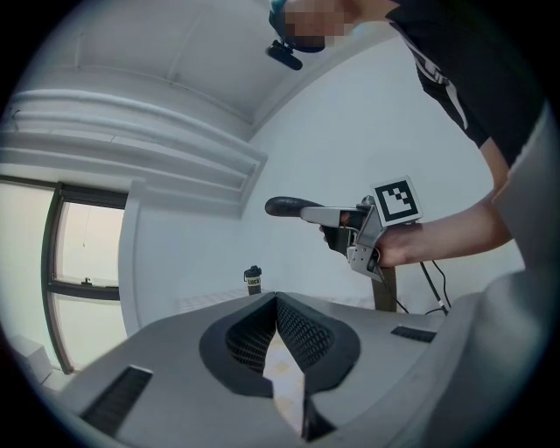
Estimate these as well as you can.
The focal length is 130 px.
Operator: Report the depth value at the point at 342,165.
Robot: about 0.657 metres
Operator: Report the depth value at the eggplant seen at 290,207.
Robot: about 0.264 metres
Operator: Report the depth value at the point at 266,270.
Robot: about 1.044 metres
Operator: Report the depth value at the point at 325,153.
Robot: about 0.738 metres
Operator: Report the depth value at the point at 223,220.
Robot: about 1.206 metres
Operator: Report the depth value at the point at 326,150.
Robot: about 0.730 metres
